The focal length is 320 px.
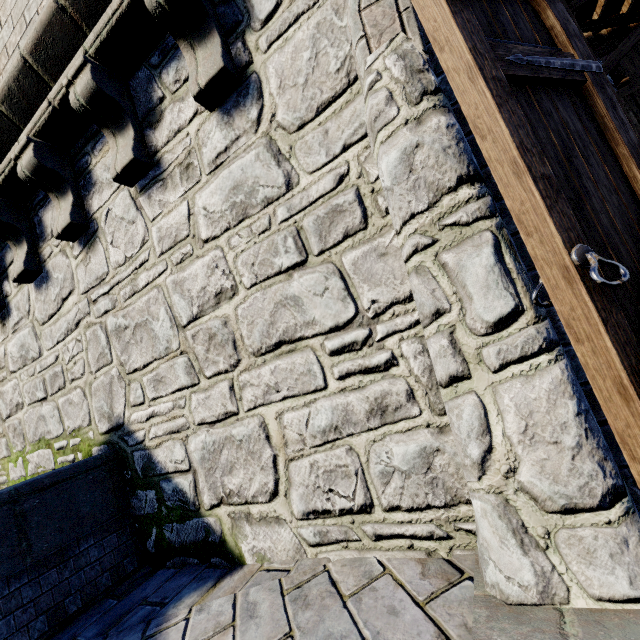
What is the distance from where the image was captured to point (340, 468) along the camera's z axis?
1.92m

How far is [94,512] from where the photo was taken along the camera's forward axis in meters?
2.64

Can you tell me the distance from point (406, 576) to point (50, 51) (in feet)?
14.7

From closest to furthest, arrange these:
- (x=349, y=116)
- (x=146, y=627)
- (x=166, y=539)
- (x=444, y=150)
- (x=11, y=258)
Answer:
(x=444, y=150)
(x=349, y=116)
(x=146, y=627)
(x=166, y=539)
(x=11, y=258)

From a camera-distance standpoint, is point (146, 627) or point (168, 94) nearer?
point (146, 627)

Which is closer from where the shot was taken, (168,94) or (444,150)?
(444,150)

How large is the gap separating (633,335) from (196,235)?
2451mm

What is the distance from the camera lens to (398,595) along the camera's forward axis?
1.51 metres

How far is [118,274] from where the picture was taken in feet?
9.37

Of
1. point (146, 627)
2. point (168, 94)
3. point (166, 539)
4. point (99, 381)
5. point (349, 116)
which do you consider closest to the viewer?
point (349, 116)

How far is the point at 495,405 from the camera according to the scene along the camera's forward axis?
4.25 ft

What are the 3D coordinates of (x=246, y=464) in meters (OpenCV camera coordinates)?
(-0.52, 1.02, 2.25)

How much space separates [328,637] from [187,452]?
159cm

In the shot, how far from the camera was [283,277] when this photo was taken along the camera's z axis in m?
2.06

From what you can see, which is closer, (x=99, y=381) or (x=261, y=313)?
(x=261, y=313)

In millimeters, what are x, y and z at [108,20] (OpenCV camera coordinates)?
(-1530, -2166, 2314)

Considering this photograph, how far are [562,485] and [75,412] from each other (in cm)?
399

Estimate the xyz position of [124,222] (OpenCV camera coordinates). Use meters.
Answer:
(-1.71, -0.85, 2.79)

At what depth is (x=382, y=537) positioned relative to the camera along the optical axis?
181cm

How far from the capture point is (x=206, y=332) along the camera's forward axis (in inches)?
93.9

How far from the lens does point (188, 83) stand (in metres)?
2.39

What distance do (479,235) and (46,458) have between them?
473 centimetres

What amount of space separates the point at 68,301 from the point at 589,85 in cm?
421
